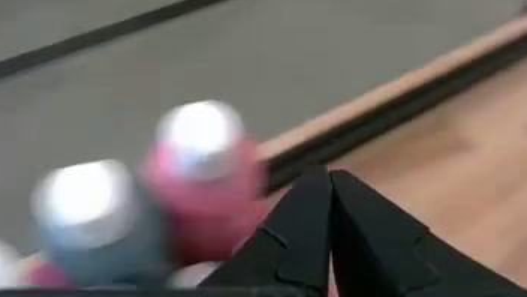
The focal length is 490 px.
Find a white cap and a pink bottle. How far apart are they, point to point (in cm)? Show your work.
White cap: pixel (86, 195), depth: about 17.3 cm
Pink bottle: pixel (205, 176), depth: about 20.3 cm
Offset across the image: about 3.8 cm
Depth offset = 20.3 - 17.3 = 3.0 cm
Straight-line distance = sqrt(offset across the image^2 + depth offset^2) = sqrt(3.8^2 + 3.0^2) = 4.8 cm
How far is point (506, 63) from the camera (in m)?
0.458
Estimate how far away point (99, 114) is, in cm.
141.9
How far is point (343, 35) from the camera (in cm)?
169.6
